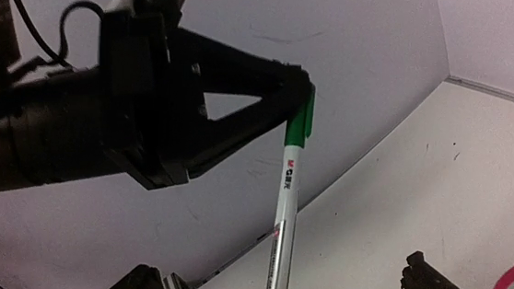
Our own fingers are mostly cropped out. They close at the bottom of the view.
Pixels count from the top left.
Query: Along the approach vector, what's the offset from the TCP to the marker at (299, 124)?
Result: 8.8cm.
